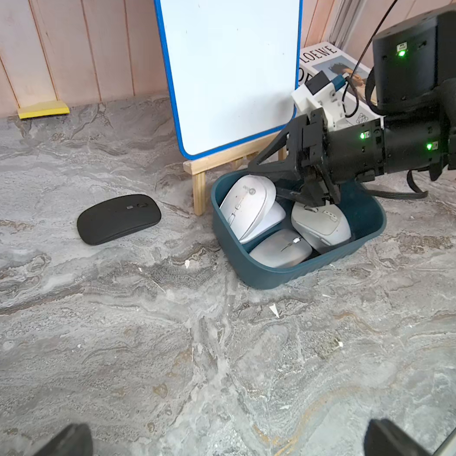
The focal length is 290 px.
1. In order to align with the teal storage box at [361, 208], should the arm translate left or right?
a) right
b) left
a) right
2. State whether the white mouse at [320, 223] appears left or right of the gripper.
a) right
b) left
a) right
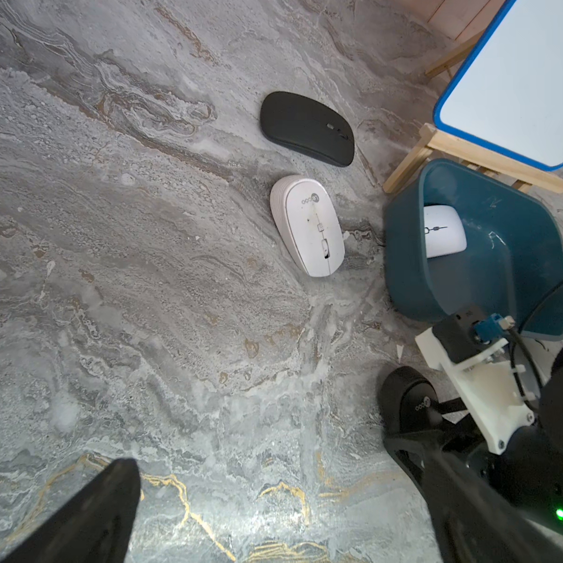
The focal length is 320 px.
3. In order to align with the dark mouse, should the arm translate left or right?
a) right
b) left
a) right
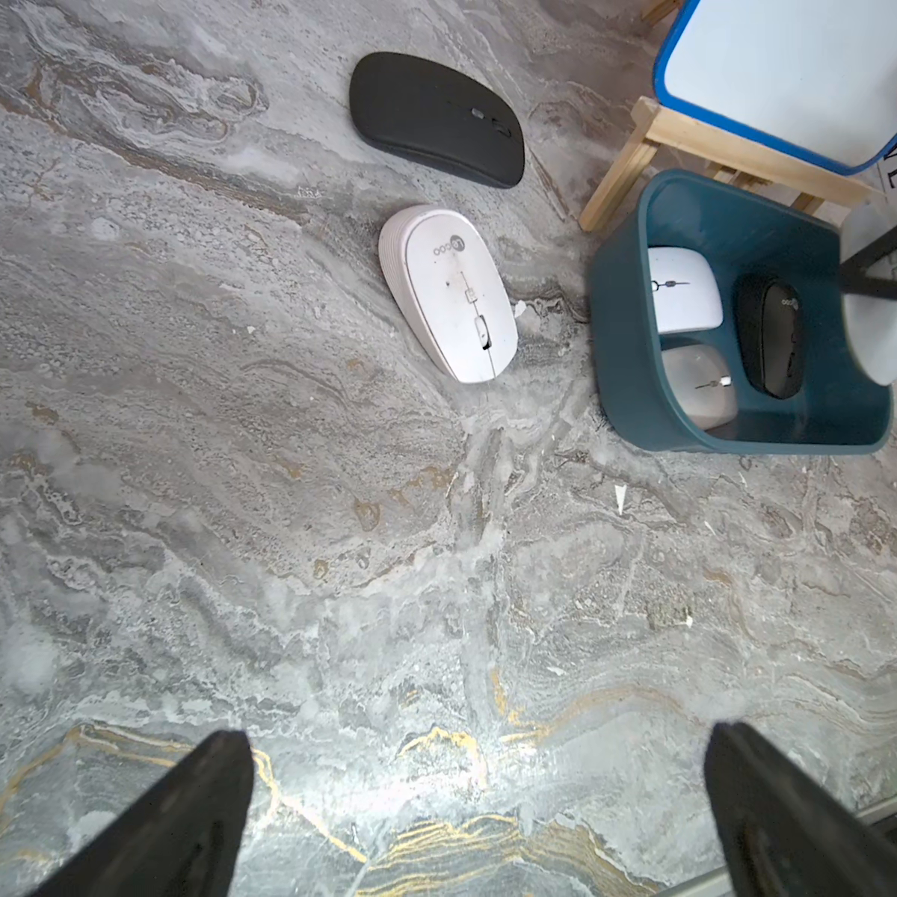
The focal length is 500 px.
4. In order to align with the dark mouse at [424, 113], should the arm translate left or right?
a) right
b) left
b) left
